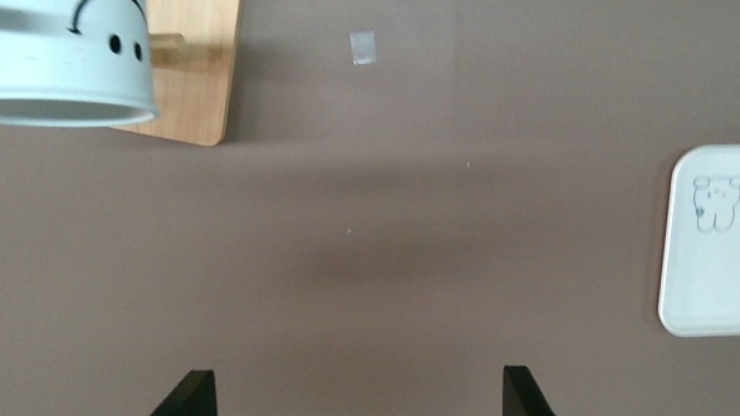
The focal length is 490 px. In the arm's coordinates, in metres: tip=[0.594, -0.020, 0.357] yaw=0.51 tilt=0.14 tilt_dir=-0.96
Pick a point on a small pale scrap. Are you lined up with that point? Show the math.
Small pale scrap: at (362, 42)
Going straight down, the gripper lands at: (378, 176)
Offset right in the picture ≈ -0.012 m
Offset up in the picture ≈ 0.138 m
Picture right, in the arm's axes = (cos(yaw), sin(yaw)) = (cos(0.51), sin(0.51)) = (0.873, 0.488)
Picture up, in the arm's axes = (-sin(yaw), cos(yaw)) = (-0.488, 0.873)
Move = offset right · picture right + offset up · picture up = -0.012 · (0.873, 0.488) + 0.138 · (-0.488, 0.873) = (-0.078, 0.115) m
Goal = tip + move = (0.594, -0.020) + (-0.078, 0.115) = (0.516, 0.095) m
Length of the move = √((-0.078)² + 0.115²) = 0.139 m
Lined up (within 0.02 m)? 0.139 ≥ 0.02, so no
